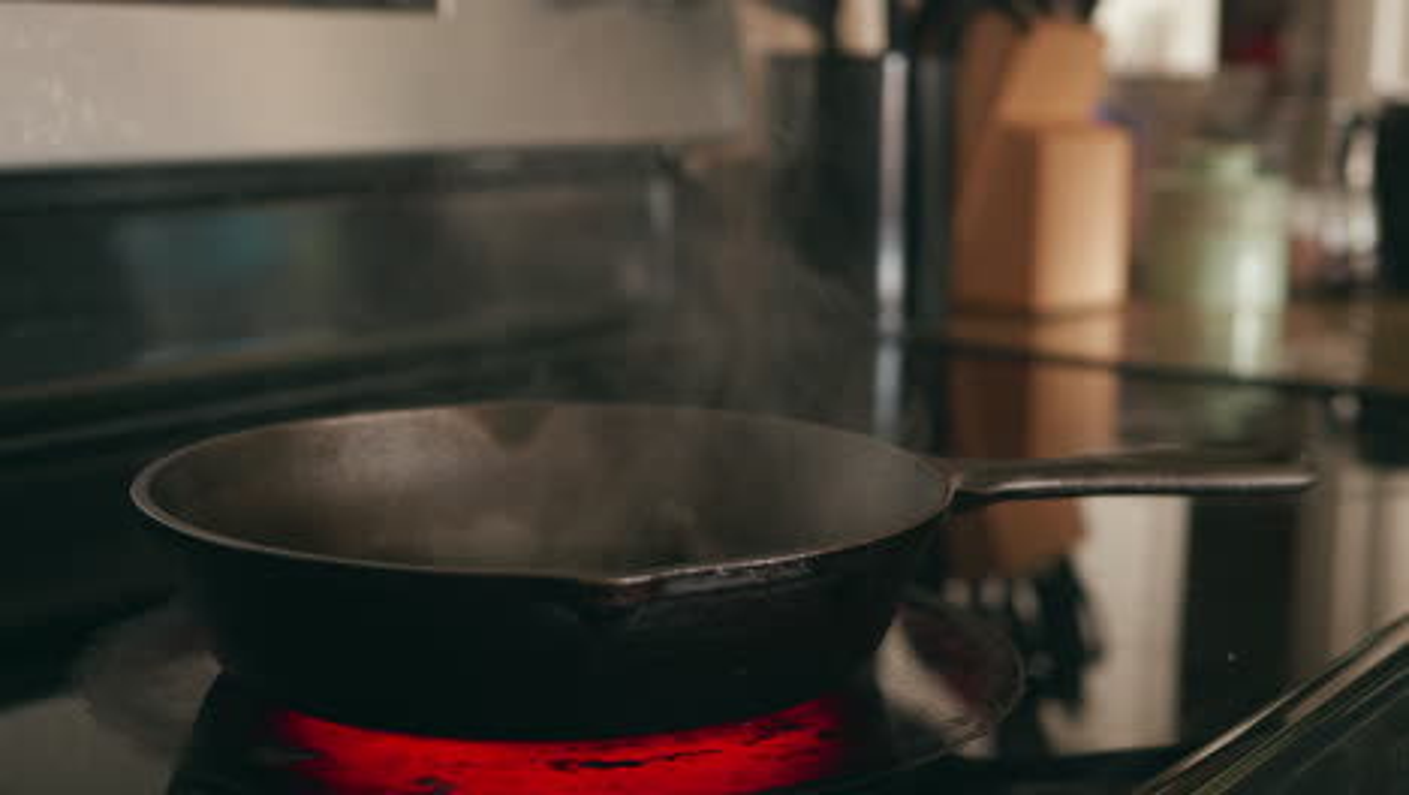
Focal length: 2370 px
Need depth of the skillet rim from the camera. In inches, please.
Answer:
27.8 inches
Quick one: depth of the knife block at x=1037, y=173? In inches, please.
Answer:
70.9 inches
Compute the depth of point x=124, y=435 in camera coordinates. In inches, please.
Answer:
45.8 inches
From this vantage point, how far off is point x=600, y=441? In inches, please.
Answer:
38.4 inches
Tell which is farther away: point x=808, y=657 or point x=447, y=546.
Answer:
point x=447, y=546
From the skillet rim at x=552, y=576, how far is the knife block at x=1037, y=173? In inches, please.
Answer:
45.6 inches
How long would a straight line from point x=124, y=435 to point x=808, y=657 be? In inches, please.
Answer:
20.1 inches
